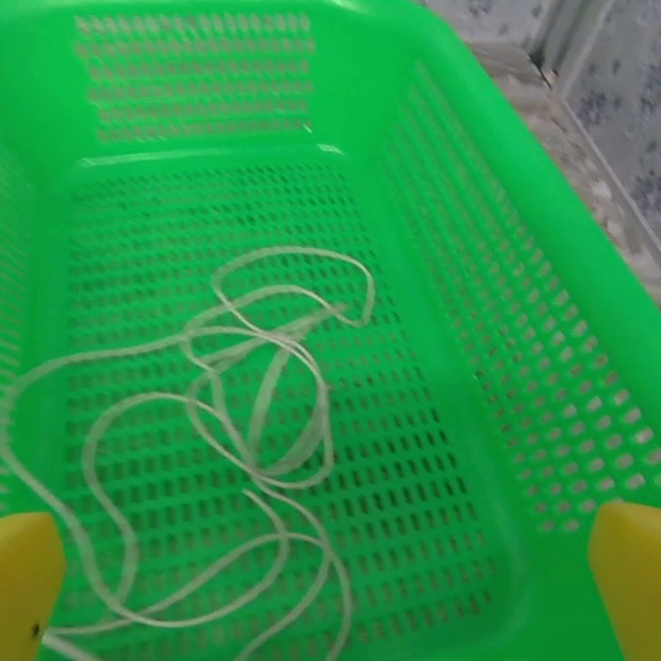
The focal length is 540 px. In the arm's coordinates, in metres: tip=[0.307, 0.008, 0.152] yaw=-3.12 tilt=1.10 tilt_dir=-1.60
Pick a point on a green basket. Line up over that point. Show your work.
Green basket: pixel (484, 316)
Going straight down, the gripper lands at: (296, 642)
Gap right in the picture ≈ 0.085 m
Gap up in the picture ≈ 0.130 m
Picture right, in the arm's axes = (cos(yaw), sin(yaw)) = (cos(-3.12), sin(-3.12)) = (-1.000, -0.022)
Picture up, in the arm's axes = (-sin(yaw), cos(yaw)) = (0.022, -1.000)
Move = gap right · picture right + gap up · picture up = 0.085 · (-1.000, -0.022) + 0.130 · (0.022, -1.000) = (-0.082, -0.132) m
New position = tip + move = (0.307, 0.008) + (-0.082, -0.132) = (0.225, -0.124) m
Distance to move = √((-0.082)² + (-0.132)²) = 0.155 m
Lined up to begin with (within 0.02 m)? 0.155 ≥ 0.02, so no
